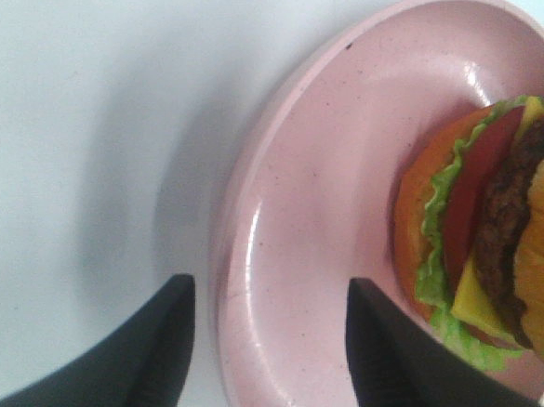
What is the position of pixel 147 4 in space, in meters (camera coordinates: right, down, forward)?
(-0.031, -0.050, 0.117)

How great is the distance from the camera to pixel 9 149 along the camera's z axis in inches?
4.28

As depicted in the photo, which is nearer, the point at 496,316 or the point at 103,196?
the point at 103,196

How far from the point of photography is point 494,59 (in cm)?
18.8

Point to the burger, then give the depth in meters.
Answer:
(499, 235), 0.155 meters

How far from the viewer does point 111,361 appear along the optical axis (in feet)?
0.255

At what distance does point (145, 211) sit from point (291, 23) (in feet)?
0.230

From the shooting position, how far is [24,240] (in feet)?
0.377

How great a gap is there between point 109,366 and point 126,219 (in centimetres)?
5.6

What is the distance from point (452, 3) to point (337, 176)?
7.1cm

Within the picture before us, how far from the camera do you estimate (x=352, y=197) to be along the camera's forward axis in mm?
167

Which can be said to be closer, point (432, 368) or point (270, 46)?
point (432, 368)

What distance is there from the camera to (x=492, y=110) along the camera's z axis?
0.173m

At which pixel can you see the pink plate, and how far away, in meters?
(295, 261), 0.159 meters

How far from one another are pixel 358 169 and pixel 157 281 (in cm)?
7.9

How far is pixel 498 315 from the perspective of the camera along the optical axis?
160 millimetres

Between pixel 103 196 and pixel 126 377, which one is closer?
pixel 126 377

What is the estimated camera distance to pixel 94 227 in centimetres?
12.2

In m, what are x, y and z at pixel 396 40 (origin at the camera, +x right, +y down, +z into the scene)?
(0.043, -0.057, 0.161)
